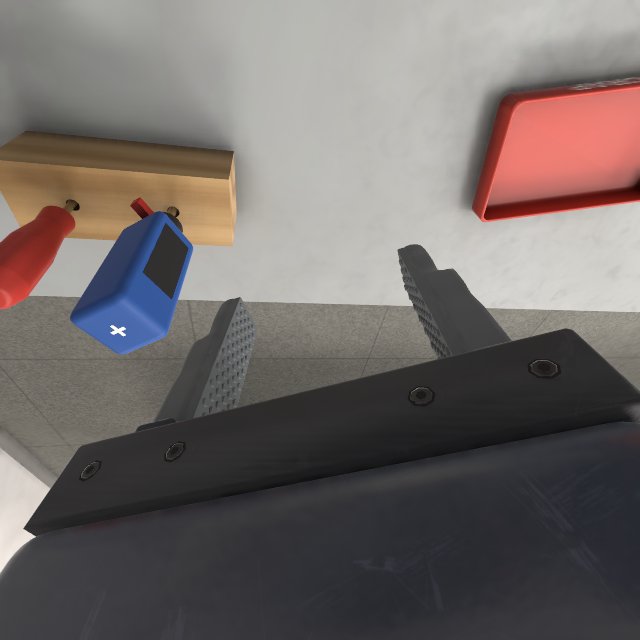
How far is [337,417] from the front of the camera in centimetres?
6.2

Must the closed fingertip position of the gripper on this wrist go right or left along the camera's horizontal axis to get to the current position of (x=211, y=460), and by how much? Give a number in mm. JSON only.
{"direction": "left", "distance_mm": 22}

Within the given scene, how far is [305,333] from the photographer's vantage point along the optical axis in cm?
183.8

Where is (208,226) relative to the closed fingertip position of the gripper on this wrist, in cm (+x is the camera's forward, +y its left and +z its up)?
(17.4, 11.1, 7.9)

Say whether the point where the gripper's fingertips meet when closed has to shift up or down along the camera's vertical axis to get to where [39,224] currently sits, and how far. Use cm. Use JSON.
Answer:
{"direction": "up", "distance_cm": 5.9}

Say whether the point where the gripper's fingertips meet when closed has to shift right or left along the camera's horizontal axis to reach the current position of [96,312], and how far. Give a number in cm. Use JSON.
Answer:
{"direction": "left", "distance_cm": 13.0}

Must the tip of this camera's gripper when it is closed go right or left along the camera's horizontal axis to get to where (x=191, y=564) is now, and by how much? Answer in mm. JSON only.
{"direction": "left", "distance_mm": 20}

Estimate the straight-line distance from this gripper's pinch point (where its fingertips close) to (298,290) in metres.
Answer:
0.342

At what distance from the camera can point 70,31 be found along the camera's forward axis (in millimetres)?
271

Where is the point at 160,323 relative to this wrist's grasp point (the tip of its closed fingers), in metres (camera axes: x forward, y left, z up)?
(0.055, 0.101, -0.015)

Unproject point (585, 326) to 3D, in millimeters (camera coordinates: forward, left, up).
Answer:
(2084, -1652, -40)

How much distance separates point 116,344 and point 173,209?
0.507ft

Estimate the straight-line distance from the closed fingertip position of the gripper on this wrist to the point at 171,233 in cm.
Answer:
16.5

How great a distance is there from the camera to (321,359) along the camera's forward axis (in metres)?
2.023

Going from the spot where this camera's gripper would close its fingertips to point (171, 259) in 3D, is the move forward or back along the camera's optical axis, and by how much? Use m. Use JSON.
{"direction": "forward", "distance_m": 0.091}

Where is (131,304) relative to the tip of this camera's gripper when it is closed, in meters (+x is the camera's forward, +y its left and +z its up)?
(0.039, 0.111, -0.004)

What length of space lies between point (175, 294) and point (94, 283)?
4.8cm

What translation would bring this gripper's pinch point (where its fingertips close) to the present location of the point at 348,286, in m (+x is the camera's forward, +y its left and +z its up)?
(0.344, -0.041, 0.037)

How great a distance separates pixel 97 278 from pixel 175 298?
48 mm

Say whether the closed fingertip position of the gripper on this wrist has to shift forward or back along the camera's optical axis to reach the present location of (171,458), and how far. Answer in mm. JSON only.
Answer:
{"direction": "back", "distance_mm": 88}
